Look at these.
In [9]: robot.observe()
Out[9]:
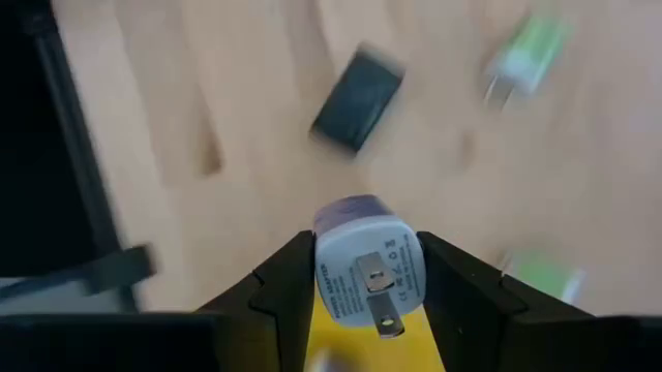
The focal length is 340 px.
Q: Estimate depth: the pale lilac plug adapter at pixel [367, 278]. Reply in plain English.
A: The image puts the pale lilac plug adapter at pixel [367, 278] at a depth of 8.3cm.
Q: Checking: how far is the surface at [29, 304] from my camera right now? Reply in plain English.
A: The depth of the surface at [29, 304] is 27.5cm.
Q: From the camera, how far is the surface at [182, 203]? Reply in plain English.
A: The distance from the camera to the surface at [182, 203] is 25.1cm.
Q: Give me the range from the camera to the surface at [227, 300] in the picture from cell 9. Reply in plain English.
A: The camera is separated from the surface at [227, 300] in the picture from cell 9 by 6.2cm.
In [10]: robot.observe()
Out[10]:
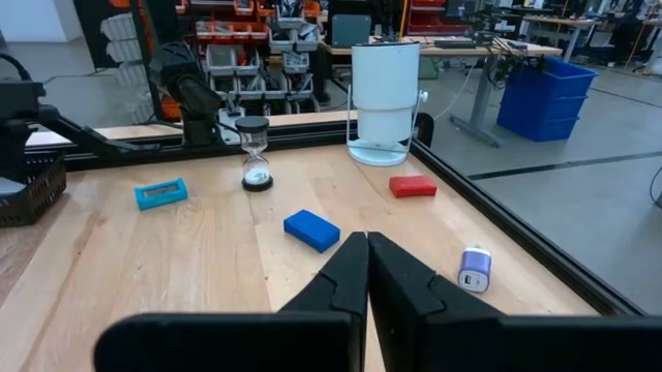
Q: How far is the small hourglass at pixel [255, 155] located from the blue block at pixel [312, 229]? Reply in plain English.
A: Taking depth into account, the small hourglass at pixel [255, 155] and the blue block at pixel [312, 229] are 15.8cm apart.
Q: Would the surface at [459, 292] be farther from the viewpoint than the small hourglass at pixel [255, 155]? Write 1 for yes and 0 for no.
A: 0
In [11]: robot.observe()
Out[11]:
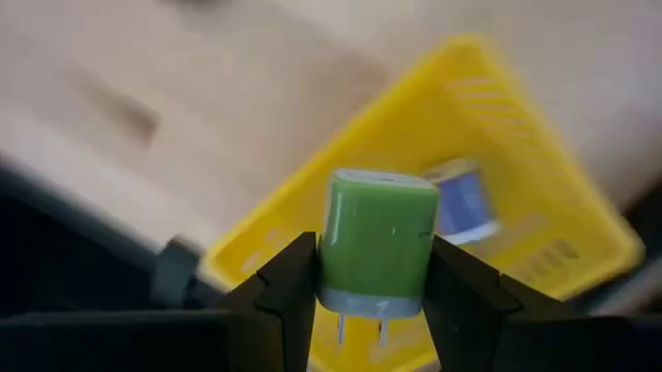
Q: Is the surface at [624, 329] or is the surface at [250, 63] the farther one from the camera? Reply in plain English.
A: Depth comparison of the surface at [624, 329] and the surface at [250, 63]: the farther is the surface at [250, 63].
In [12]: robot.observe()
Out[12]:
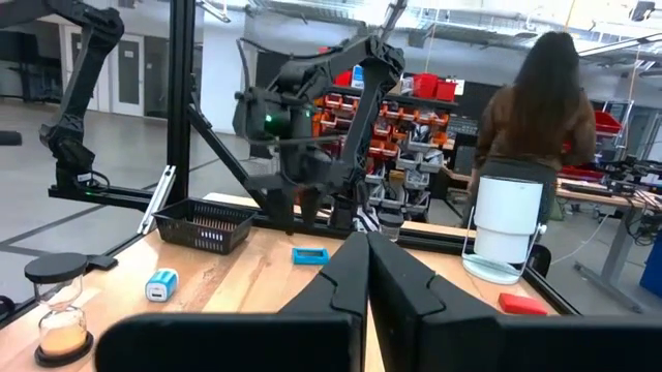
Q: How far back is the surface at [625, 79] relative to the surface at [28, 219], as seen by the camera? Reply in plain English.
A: Compared with the surface at [28, 219], the surface at [625, 79] is farther from the lens by 198.1cm.
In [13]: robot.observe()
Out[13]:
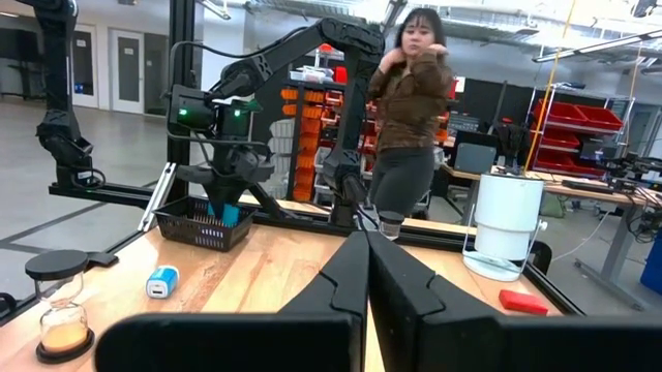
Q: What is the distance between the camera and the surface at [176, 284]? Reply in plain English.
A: Relative to the camera, the surface at [176, 284] sits at a depth of 47.2cm.
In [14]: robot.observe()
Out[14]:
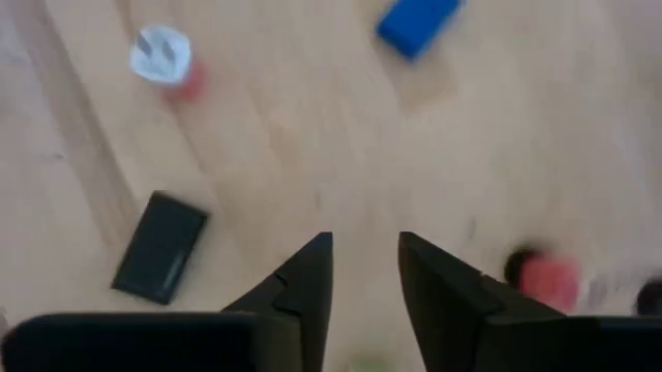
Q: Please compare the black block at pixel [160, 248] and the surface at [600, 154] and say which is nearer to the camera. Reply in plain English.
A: Comparing the black block at pixel [160, 248] and the surface at [600, 154], the smaller distance from the camera belongs to the black block at pixel [160, 248].
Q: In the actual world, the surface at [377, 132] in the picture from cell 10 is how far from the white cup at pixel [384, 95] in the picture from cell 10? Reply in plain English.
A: The distance from the surface at [377, 132] in the picture from cell 10 to the white cup at pixel [384, 95] in the picture from cell 10 is 6.2cm.
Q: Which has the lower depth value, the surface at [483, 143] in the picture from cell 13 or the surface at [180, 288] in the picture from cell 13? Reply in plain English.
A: The surface at [483, 143] in the picture from cell 13 and the surface at [180, 288] in the picture from cell 13 differ in depth, and the closer of them is the surface at [180, 288] in the picture from cell 13.
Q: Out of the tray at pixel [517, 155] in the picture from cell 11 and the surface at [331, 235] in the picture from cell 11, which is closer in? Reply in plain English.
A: Looking at the tray at pixel [517, 155] in the picture from cell 11 and the surface at [331, 235] in the picture from cell 11, what sits nearer the lens is the surface at [331, 235] in the picture from cell 11.
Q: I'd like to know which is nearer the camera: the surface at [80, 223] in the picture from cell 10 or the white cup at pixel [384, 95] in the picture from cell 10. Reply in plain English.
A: Comparing the surface at [80, 223] in the picture from cell 10 with the white cup at pixel [384, 95] in the picture from cell 10, the nearer to the camera is the surface at [80, 223] in the picture from cell 10.
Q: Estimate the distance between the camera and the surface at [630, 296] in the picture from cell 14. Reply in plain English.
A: The camera is separated from the surface at [630, 296] in the picture from cell 14 by 26.6cm.
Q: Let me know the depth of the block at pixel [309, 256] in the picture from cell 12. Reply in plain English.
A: The block at pixel [309, 256] in the picture from cell 12 sits 59.6cm from the camera.
